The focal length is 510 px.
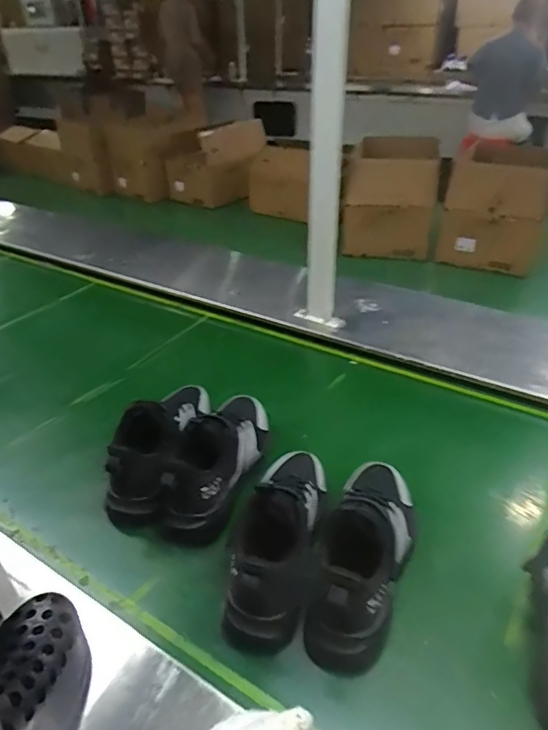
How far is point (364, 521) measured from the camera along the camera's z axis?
1.513 ft

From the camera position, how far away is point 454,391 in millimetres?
792

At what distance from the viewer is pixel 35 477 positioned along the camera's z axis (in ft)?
2.175

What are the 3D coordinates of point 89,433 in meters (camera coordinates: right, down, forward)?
(-0.251, 0.094, 0.687)

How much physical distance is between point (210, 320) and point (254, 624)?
63.0 centimetres

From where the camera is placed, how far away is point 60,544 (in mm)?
597

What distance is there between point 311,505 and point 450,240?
2.462 meters

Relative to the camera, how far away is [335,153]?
0.755 metres

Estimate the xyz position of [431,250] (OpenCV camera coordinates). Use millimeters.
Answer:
(846, -620, 2721)

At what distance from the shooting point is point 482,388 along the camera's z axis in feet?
2.579

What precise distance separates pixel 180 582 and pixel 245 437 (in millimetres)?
185

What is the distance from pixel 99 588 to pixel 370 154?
2598 millimetres

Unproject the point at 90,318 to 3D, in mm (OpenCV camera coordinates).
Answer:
(-370, -93, 1018)

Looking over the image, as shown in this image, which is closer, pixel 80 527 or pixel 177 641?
pixel 177 641

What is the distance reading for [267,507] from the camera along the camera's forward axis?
48.4cm

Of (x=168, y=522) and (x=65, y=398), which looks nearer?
(x=168, y=522)

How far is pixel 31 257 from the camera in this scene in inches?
52.95

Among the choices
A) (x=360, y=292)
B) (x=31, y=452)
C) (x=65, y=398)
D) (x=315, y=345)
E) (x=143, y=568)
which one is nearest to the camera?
(x=143, y=568)

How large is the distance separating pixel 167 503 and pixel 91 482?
4.54 inches

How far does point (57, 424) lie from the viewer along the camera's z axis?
75.2 cm

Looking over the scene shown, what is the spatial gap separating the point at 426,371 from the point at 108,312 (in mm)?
633

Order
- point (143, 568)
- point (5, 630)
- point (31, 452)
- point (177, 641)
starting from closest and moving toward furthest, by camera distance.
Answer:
point (5, 630)
point (177, 641)
point (143, 568)
point (31, 452)
